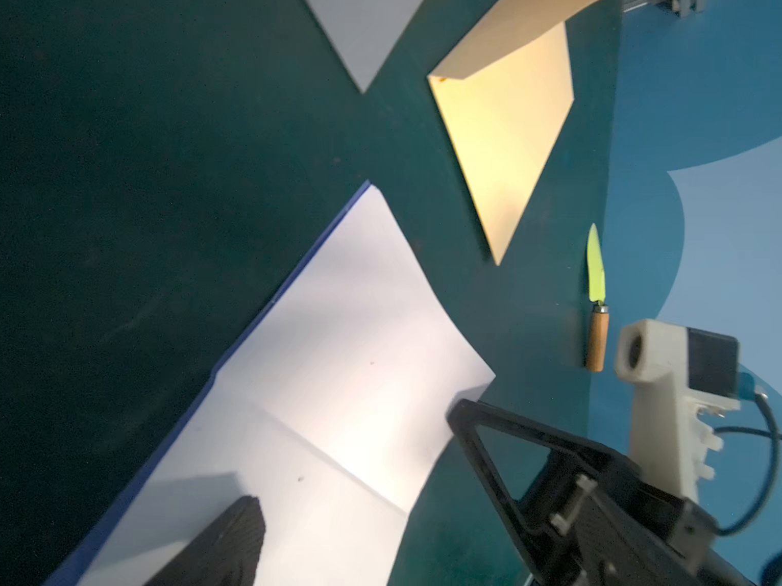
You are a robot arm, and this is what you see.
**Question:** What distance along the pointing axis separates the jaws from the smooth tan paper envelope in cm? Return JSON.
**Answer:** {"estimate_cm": 16.4}

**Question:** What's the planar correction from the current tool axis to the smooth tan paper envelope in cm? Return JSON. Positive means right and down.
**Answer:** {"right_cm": 4.5, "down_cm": -10.5}

